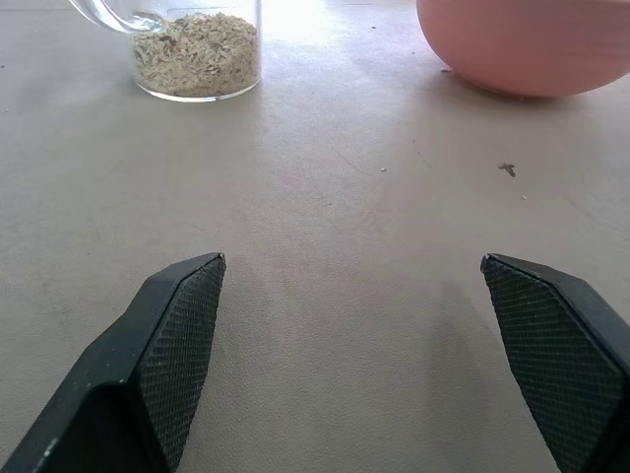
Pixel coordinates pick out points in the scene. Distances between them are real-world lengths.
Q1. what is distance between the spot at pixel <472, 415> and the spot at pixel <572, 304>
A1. 0.038 metres

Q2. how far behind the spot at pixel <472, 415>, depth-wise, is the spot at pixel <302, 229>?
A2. 0.038 metres

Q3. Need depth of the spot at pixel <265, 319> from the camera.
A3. 0.105 metres

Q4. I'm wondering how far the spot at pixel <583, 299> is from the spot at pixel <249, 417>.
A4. 0.072 metres

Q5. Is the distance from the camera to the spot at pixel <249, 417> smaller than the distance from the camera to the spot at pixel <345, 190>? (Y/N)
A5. Y

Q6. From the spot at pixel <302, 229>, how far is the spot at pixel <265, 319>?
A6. 0.036 metres

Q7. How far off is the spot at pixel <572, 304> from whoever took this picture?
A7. 0.069 metres

